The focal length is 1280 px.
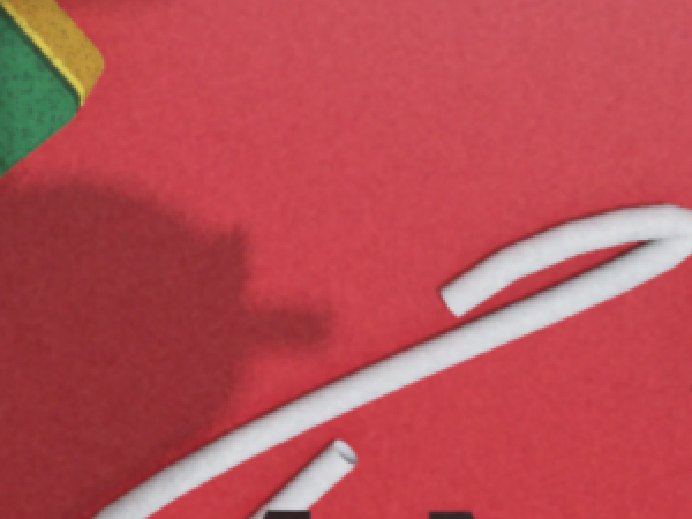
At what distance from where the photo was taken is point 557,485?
0.282 m

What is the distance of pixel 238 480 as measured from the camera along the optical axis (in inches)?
11.10

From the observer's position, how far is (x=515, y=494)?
11.14 inches

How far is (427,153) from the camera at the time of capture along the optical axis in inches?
9.82

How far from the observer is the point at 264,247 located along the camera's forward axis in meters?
0.258

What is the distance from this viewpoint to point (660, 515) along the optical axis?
0.285 metres

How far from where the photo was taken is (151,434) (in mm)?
277

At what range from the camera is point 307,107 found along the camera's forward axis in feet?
0.806
